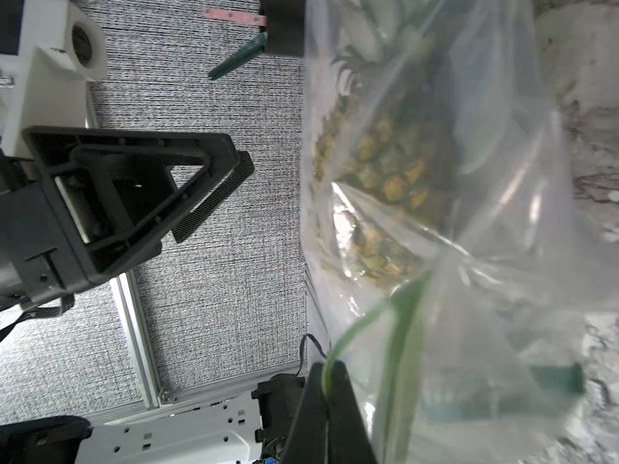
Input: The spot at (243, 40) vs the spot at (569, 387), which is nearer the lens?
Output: the spot at (569, 387)
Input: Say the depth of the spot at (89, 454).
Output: 34.6 centimetres
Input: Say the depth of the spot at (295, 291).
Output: 74.2 centimetres
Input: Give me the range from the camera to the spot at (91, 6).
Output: 44.4 centimetres
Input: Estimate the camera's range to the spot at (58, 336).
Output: 62.9 centimetres
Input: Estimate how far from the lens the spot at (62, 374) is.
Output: 66.4 centimetres
